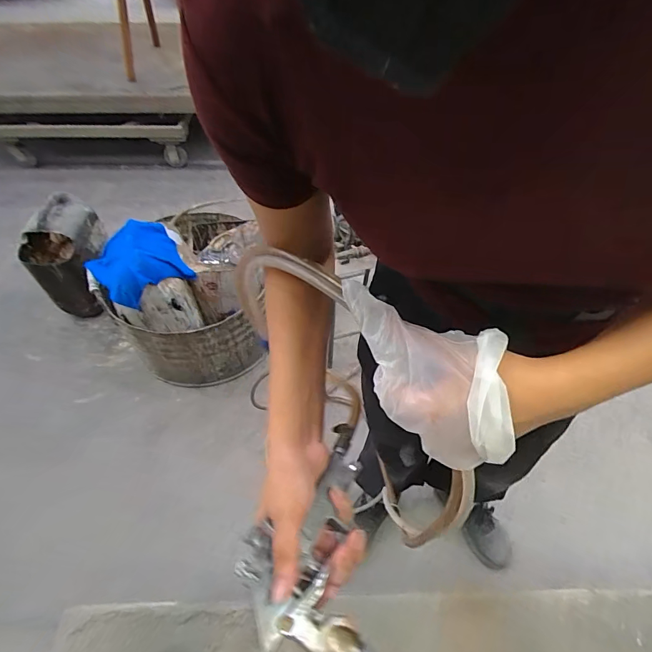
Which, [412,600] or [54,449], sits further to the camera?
[54,449]

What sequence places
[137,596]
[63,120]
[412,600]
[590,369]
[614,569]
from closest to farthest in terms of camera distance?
[590,369]
[412,600]
[137,596]
[614,569]
[63,120]

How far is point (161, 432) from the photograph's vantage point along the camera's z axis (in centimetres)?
125.6

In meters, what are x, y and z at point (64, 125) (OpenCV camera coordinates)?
(-1.076, -0.824, 1.650)

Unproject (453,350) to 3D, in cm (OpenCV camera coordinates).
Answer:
(9.2, 1.8, 28.8)

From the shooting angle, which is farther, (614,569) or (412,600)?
(614,569)

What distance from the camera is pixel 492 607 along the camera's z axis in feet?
2.303

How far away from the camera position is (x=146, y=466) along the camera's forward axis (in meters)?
1.186

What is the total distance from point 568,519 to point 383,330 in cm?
127.9

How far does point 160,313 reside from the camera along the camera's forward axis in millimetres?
1150

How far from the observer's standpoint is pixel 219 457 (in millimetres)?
1244

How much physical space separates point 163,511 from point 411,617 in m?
0.740

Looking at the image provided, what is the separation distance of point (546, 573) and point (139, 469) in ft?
3.911

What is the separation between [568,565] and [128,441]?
4.307ft

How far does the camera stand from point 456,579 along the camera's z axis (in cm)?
72.9

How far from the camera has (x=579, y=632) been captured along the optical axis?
66.1 cm

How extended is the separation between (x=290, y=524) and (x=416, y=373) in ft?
0.509

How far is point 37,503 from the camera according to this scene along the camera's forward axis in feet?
3.819

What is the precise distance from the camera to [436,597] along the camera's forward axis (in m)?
0.709

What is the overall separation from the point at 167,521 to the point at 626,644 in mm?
1032

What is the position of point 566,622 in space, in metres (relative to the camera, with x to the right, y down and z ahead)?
(0.404, 0.497, 0.672)

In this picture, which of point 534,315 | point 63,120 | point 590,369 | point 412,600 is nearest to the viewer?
point 590,369

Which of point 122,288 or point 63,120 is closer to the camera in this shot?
point 122,288
